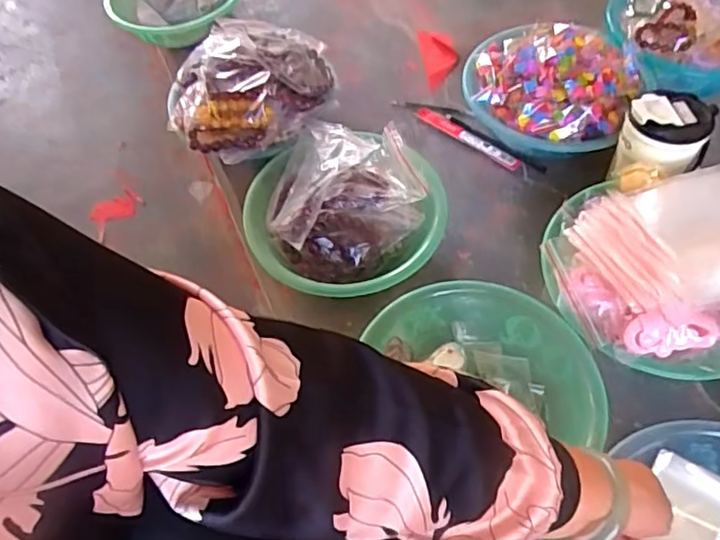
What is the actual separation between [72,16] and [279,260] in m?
1.182

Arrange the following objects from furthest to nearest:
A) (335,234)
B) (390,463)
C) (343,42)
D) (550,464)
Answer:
(343,42)
(335,234)
(550,464)
(390,463)

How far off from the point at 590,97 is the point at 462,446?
0.564 meters

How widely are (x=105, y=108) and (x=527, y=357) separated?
111.0 centimetres

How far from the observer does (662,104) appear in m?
0.676

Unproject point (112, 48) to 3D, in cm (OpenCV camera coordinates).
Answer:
(-59.3, -53.2, 137.8)

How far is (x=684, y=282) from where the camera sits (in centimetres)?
54.4

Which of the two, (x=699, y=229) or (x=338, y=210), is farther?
(x=338, y=210)

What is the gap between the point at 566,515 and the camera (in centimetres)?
39.8

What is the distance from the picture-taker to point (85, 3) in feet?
4.818

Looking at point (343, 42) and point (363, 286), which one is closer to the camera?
point (363, 286)

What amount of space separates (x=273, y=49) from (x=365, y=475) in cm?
65.8

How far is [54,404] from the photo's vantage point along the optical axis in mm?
192

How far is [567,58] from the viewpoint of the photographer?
761 mm

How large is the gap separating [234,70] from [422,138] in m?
0.287

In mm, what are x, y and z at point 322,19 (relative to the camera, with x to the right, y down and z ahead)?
(-67, -442, 1038)

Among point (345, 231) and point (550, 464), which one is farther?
point (345, 231)

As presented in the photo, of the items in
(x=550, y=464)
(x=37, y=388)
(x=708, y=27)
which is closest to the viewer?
(x=37, y=388)

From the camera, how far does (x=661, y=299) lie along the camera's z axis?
0.540m

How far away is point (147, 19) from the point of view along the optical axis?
1.023 metres

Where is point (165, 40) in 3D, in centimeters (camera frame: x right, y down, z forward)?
(-33.2, -39.3, 98.7)

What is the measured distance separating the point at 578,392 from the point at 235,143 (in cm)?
50.8

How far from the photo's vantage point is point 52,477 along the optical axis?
0.207m
